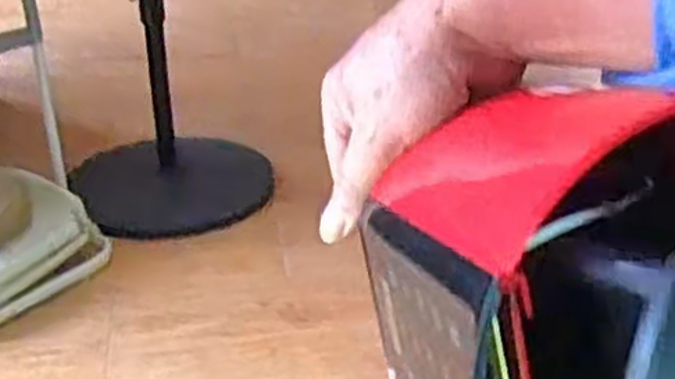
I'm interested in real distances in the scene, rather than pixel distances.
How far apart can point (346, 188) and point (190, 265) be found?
1.214 metres

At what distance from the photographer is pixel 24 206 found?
1.559 meters

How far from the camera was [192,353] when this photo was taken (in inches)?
56.28

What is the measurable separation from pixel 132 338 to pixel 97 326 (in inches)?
2.59

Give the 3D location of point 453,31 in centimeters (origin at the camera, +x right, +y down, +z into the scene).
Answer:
(5.3, -7.3, 41.4)

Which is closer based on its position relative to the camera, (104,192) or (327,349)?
(327,349)

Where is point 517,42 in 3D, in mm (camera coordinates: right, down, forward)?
(83, -68, 416)

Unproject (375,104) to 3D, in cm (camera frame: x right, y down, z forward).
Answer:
(1.9, -4.1, 43.7)

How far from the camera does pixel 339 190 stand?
46.5cm

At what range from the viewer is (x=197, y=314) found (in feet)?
4.965

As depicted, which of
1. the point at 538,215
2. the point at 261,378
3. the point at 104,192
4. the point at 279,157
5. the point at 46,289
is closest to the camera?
the point at 538,215

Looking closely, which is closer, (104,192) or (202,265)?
(202,265)

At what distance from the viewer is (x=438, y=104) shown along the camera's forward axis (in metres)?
0.431

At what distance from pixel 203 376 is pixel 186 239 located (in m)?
0.406

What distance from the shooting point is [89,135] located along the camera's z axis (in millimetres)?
2209

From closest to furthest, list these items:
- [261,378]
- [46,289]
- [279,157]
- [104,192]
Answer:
[261,378] < [46,289] < [104,192] < [279,157]

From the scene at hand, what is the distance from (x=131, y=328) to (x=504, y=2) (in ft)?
3.903

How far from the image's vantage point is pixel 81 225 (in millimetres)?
1616

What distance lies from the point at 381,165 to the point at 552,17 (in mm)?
109

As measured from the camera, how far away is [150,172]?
1892 mm

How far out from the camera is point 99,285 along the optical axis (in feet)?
5.168

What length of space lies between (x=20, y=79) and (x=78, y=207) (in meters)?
0.924

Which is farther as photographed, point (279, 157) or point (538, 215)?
point (279, 157)
